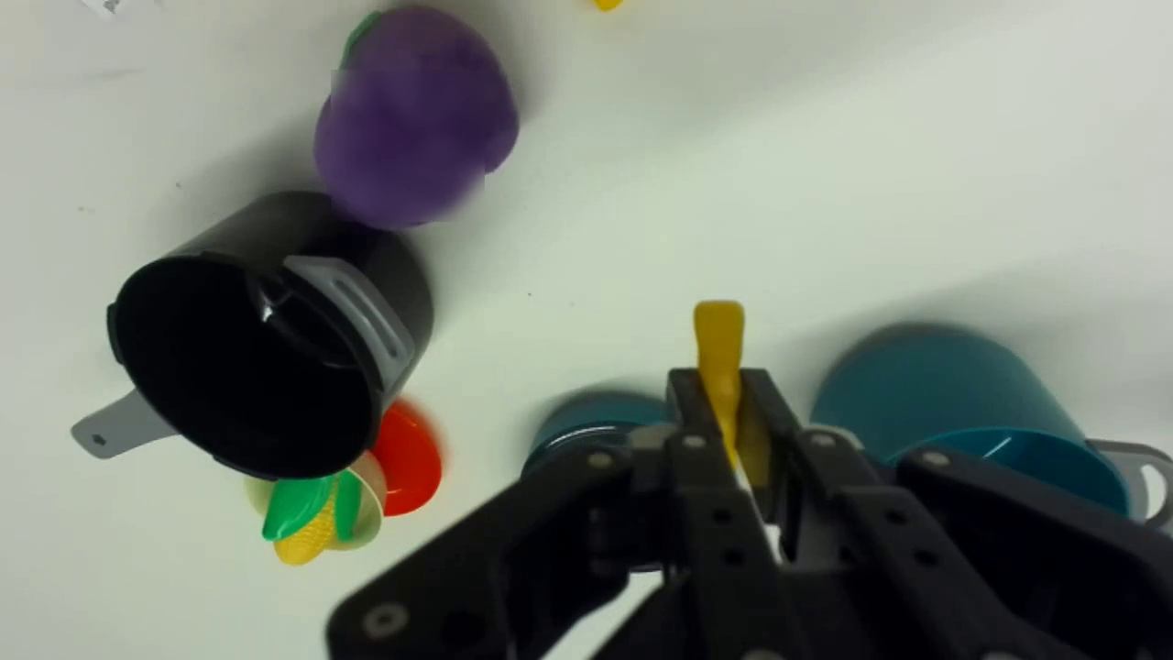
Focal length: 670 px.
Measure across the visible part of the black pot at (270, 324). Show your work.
True size ≈ 12.7 cm
Edges: (240, 470), (275, 194)
Size in the image = √((275 - 240)² + (470 - 194)²) = 278 px
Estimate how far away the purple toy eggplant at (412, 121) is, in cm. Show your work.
True size ≈ 6.4 cm
Edges: (335, 89), (503, 160)
Size in the image = √((503 - 335)² + (160 - 89)²) = 182 px
Depth = focal length × true size / size in the image = 670 × 6.4 / 182 = 23.6 cm
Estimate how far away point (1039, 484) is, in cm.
11.3
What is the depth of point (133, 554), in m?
0.50
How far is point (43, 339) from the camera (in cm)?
39.1
